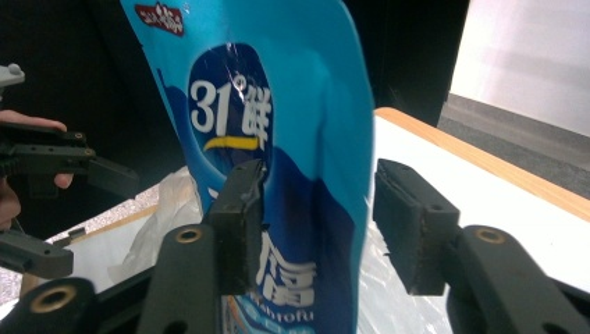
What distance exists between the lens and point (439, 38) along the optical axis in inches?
44.94

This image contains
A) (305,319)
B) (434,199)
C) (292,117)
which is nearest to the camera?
(434,199)

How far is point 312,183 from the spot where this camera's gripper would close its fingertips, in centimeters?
1.1

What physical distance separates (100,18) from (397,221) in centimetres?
107.2

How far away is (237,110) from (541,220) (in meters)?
0.344

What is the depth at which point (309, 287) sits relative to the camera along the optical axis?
0.457ft

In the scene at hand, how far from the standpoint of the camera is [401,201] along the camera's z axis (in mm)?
80

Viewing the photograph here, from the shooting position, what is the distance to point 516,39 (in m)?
1.356

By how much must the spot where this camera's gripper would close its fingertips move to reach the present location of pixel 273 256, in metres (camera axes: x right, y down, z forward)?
(-0.018, 0.034, 0.025)

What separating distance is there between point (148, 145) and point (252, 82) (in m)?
1.120

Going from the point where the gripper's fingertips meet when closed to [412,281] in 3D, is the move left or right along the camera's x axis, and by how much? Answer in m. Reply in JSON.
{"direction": "right", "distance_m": 0.021}

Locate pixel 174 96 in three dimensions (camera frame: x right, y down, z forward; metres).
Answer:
(-0.059, -0.035, 0.149)

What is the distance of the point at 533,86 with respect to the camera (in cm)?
138.6

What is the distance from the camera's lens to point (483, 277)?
0.057m

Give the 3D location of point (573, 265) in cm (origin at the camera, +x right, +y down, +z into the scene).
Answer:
(25.3, 8.9, 27.3)

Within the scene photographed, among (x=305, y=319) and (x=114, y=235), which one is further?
(x=114, y=235)

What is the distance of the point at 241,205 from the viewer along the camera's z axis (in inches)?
2.95

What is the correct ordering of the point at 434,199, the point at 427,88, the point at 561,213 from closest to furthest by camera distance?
1. the point at 434,199
2. the point at 561,213
3. the point at 427,88

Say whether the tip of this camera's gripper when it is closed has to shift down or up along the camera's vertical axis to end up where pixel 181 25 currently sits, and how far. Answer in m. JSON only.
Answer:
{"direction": "up", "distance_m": 0.069}

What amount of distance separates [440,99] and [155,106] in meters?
1.125

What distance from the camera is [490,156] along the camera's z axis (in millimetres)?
421

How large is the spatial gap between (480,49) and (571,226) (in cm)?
150.0

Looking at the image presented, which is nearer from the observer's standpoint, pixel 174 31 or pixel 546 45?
pixel 174 31

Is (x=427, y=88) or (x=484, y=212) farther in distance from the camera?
(x=427, y=88)

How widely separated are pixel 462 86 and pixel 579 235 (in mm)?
1594

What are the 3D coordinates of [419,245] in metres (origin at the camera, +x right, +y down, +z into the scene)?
(0.030, 0.019, 0.073)

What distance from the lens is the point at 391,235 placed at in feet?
0.285
